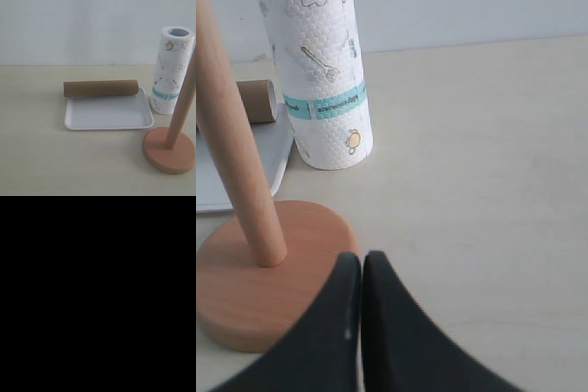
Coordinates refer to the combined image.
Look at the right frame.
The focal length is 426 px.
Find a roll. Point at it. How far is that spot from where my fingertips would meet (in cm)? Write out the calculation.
Where the fingertips would meet: pixel (362, 282), depth ~ 12.0 cm
Roll: pixel (321, 74), depth ~ 37.7 cm
Ahead = object depth - fingertip depth = 37.7 - 12.0 = 25.7 cm
Right of the fingertips ~ -3.8 cm
Down from the fingertips ~ -11.5 cm
Straight-line distance = sqrt(ahead**2 + right**2 + down**2) = sqrt(25.7**2 + (-3.8)**2 + (-11.5)**2) = 28.4 cm
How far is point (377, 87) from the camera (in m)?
0.573
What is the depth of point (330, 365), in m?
0.066
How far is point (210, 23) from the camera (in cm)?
20.4
